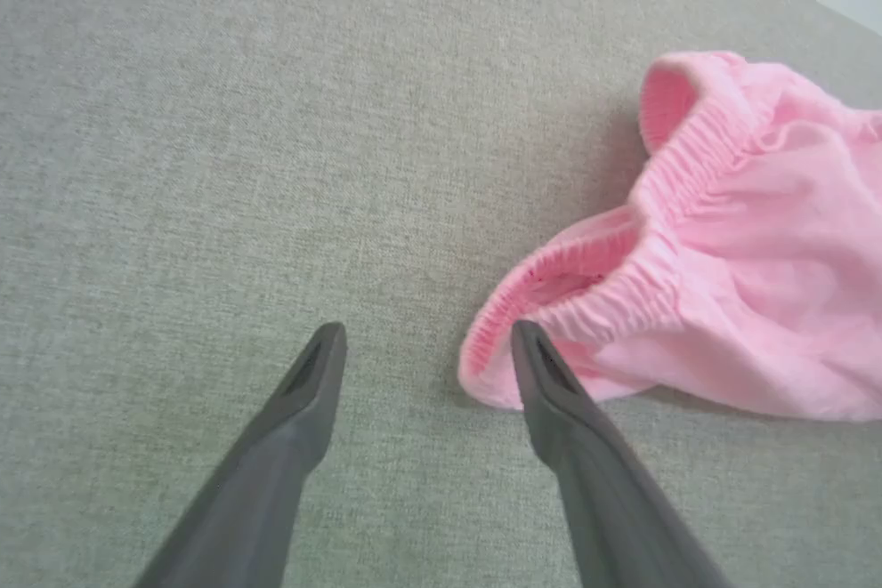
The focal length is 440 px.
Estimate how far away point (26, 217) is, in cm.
12.0
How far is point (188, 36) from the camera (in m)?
0.151
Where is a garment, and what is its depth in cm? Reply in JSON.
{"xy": [772, 287], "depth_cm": 12.4}
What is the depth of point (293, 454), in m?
0.076
